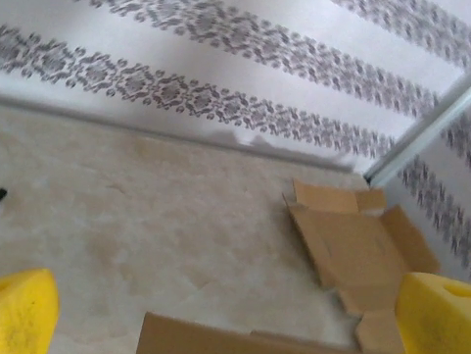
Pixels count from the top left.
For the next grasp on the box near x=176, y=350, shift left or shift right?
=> Left
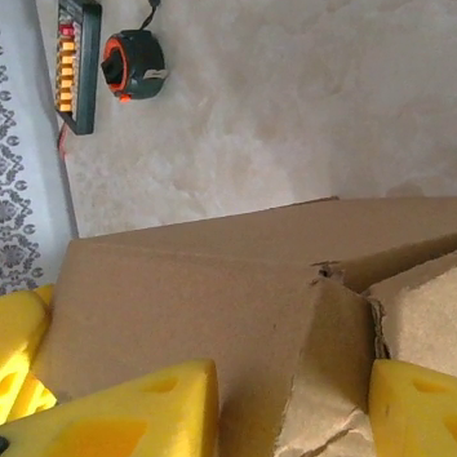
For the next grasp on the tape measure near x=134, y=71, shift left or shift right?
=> Left
